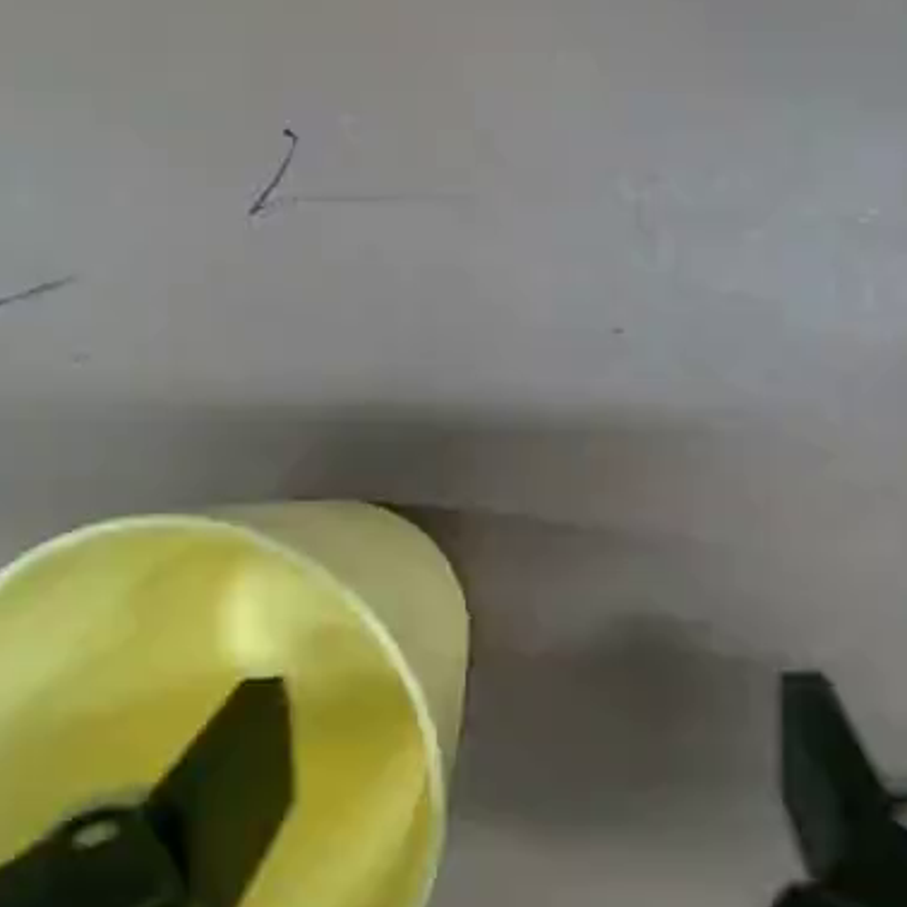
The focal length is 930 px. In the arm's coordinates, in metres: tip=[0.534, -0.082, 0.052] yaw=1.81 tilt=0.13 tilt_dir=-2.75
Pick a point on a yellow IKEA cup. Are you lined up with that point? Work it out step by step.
Yellow IKEA cup: pixel (87, 661)
Going straight down, the gripper lands at: (559, 614)
Offset right in the image ≈ -0.077 m
Offset up in the image ≈ 0.005 m (as if seen from straight overhead; perspective puts the point's pixel below the landing spot)
Image right, in the arm's axes = (cos(yaw), sin(yaw)) = (cos(1.81), sin(1.81)) = (-0.237, 0.972)
Image up, in the arm's axes = (-sin(yaw), cos(yaw)) = (-0.972, -0.237)
Move = offset right · image right + offset up · image up = -0.077 · (-0.237, 0.972) + 0.005 · (-0.972, -0.237) = (0.013, -0.076) m
Goal = tip + move = (0.534, -0.082) + (0.013, -0.076) = (0.547, -0.158) m
Length of the move = √(0.013² + (-0.076)²) = 0.077 m
Lined up (within 0.02 m)? 0.077 ≥ 0.02, so no
